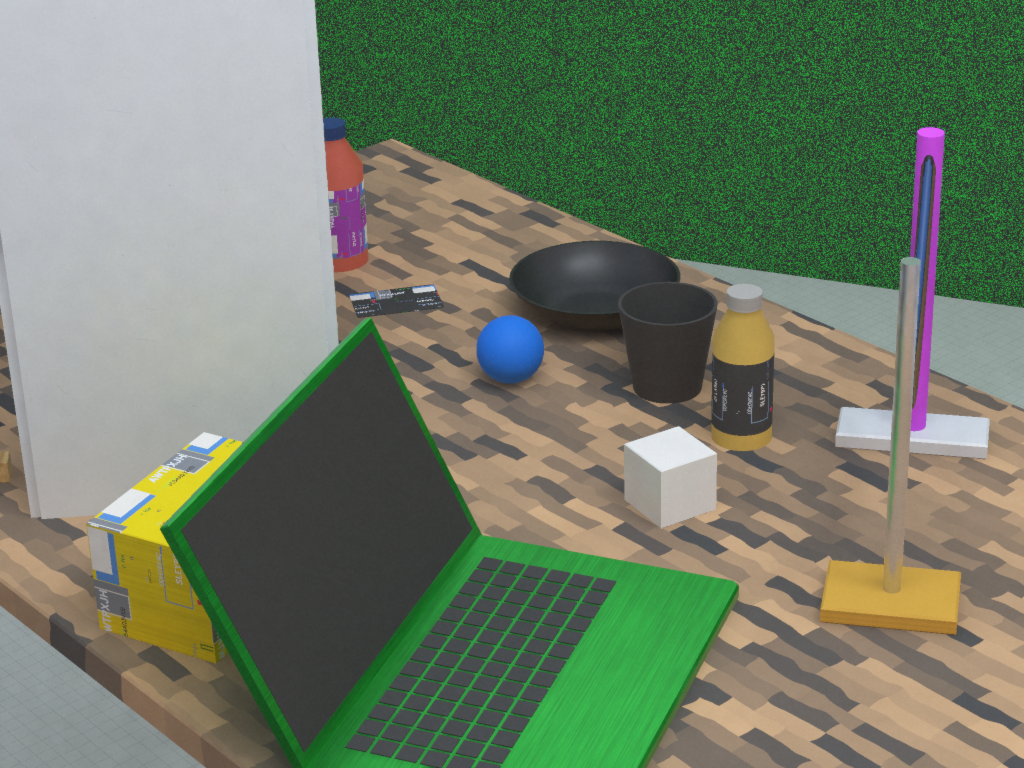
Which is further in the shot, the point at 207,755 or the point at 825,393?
the point at 825,393

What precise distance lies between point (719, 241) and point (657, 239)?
0.412 ft

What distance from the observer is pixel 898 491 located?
68.46 inches

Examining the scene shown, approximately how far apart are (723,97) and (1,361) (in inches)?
92.07

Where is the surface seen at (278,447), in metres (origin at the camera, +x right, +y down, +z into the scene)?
(-0.168, 0.046, 1.679)

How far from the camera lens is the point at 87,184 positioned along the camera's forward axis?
1.809 metres

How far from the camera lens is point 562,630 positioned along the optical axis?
1755mm

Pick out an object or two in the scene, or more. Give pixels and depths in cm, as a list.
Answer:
- bowl [587,281]: 229.9 cm
- block [670,476]: 188.4 cm

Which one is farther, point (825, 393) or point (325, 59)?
point (325, 59)

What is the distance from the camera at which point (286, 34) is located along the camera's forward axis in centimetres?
176.8

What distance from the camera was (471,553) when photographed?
185.5cm

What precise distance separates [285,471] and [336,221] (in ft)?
2.258

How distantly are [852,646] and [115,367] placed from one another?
0.629 m

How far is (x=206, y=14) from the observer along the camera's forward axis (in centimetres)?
175.4

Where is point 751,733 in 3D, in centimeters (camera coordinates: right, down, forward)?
(17.0, 24.8, 165.5)

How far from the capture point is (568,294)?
228.5 centimetres

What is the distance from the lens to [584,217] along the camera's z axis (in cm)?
453.6

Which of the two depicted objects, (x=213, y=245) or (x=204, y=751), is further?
(x=213, y=245)
